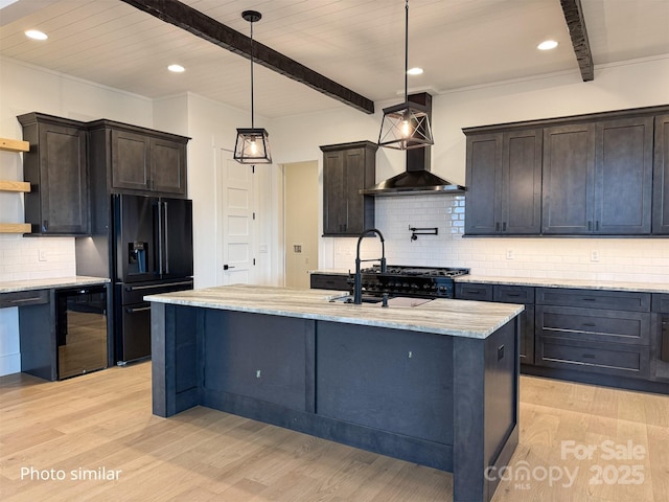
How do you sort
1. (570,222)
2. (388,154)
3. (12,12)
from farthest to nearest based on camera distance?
(388,154) > (570,222) > (12,12)

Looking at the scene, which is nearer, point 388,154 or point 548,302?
point 548,302

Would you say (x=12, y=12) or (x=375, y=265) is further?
(x=375, y=265)

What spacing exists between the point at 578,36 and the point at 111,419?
4427 mm

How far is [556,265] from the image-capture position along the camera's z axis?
4816mm

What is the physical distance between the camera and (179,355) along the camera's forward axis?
3432mm

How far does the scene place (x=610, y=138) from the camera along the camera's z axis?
4.26 metres

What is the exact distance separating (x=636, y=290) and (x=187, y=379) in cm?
373

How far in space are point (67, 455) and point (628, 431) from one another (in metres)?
3.66

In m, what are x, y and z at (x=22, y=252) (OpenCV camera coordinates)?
(-3.03, 0.02, 4.48)

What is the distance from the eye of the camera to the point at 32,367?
4391 millimetres

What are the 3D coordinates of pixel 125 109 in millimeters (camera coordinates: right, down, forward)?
(-2462, -1672, 5453)

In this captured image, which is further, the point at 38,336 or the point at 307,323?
the point at 38,336

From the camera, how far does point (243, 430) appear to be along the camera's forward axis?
3172 mm

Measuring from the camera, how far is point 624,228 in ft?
13.8

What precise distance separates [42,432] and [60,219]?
7.15ft

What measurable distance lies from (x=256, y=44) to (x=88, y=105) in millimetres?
2328

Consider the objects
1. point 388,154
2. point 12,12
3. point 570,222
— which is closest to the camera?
point 12,12

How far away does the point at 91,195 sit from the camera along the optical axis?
4742 mm

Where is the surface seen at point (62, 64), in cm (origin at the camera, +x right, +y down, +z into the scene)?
(-268, -184, 455)

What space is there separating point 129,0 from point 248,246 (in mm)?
3821

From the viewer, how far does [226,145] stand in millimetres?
6051

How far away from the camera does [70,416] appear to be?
11.2 ft
